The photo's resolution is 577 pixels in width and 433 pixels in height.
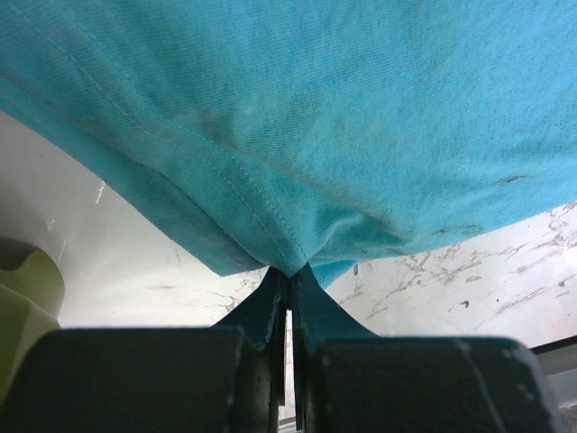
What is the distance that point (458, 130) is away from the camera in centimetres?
11.0

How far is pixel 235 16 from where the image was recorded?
0.255 ft

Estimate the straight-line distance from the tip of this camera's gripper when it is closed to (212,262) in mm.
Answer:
32

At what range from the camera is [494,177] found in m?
0.123

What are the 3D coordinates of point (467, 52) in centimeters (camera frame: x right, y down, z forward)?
(4.7, -4.5, 9.5)

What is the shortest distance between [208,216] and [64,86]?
0.178ft

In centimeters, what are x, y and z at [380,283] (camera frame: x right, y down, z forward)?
(4.7, 3.6, 19.4)

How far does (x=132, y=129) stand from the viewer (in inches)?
3.57

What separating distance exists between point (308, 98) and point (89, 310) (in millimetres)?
142

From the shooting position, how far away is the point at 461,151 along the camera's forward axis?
0.114 metres

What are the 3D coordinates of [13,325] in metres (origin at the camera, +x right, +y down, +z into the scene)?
(-0.079, 0.030, 0.099)

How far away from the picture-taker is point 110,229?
126mm

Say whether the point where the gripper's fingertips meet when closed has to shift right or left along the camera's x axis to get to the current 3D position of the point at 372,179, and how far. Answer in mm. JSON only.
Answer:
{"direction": "right", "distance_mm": 27}

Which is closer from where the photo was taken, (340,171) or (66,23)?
(66,23)

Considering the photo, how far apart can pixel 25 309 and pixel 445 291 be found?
20.8cm

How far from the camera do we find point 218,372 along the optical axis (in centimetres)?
3.2

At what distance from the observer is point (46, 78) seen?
79 mm

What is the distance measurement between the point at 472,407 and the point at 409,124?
0.091m

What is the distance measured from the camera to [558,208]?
0.169 m

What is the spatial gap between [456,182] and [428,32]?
53mm

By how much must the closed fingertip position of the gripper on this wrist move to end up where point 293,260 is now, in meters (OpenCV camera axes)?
(0.002, -0.004, -0.023)

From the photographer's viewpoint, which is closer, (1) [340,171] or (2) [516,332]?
(1) [340,171]

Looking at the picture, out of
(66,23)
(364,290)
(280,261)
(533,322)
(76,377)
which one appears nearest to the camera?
(76,377)

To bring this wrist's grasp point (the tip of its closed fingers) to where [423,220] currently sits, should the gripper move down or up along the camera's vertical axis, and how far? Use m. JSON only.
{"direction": "up", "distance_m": 0.018}

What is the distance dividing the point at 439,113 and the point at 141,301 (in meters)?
0.148

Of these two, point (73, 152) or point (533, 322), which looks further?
point (533, 322)

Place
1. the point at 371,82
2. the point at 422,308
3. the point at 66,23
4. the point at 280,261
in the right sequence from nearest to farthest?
the point at 66,23
the point at 371,82
the point at 280,261
the point at 422,308
